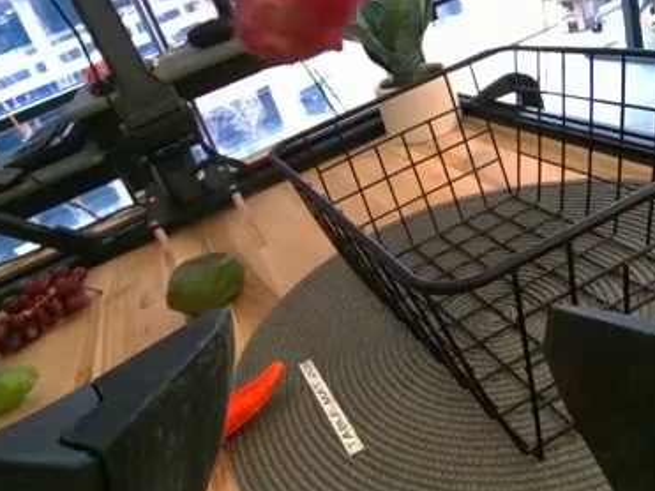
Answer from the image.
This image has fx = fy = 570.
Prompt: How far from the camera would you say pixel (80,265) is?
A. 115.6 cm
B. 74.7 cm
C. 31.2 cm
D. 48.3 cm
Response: B

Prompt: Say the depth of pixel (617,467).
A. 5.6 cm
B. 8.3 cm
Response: B

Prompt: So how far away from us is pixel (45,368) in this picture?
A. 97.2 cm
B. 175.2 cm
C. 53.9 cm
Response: C

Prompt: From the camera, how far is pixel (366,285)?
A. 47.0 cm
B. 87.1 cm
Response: A

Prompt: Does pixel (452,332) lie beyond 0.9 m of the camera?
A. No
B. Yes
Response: A

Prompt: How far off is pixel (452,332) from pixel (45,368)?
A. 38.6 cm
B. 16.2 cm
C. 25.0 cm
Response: A

